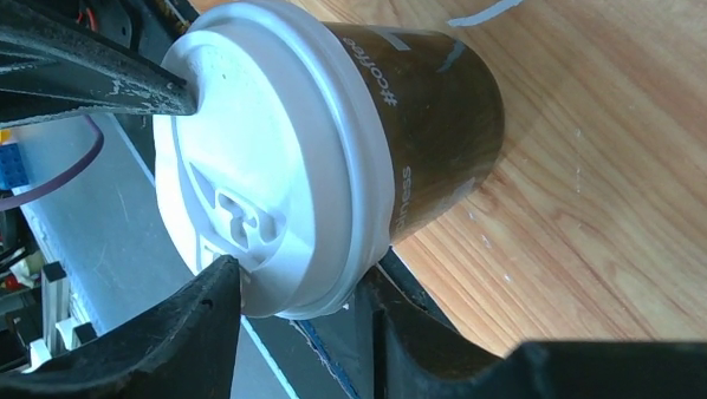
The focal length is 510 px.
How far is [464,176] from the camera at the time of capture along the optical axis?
17.1cm

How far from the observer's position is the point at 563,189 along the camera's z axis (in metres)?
0.179

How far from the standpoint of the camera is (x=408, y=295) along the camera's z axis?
24.6cm

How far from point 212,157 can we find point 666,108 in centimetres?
13.1

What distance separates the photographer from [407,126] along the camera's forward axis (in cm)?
13.8

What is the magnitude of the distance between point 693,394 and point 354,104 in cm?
9.1

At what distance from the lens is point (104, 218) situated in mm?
518

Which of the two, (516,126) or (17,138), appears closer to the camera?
(516,126)

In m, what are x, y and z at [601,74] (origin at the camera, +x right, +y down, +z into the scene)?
(0.076, -0.038, 0.161)

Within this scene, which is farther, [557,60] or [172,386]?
[557,60]

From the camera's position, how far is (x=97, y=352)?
0.248ft

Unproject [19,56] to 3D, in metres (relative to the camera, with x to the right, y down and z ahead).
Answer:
(-0.083, -0.036, 0.120)

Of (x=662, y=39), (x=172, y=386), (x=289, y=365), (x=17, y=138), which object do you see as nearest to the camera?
(x=172, y=386)

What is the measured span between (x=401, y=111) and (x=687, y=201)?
0.090m

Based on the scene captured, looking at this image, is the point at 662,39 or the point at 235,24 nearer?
the point at 235,24

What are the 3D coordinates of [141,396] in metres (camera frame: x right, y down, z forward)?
(-0.028, 0.026, 0.064)

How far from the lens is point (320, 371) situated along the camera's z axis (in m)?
0.310

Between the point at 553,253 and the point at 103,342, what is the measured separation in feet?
0.510

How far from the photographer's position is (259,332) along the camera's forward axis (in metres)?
0.350

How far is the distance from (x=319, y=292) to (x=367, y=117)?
0.044m

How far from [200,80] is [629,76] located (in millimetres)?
125

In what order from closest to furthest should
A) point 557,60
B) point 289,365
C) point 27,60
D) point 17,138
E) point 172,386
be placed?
point 172,386 → point 27,60 → point 557,60 → point 289,365 → point 17,138

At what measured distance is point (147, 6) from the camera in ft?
1.138
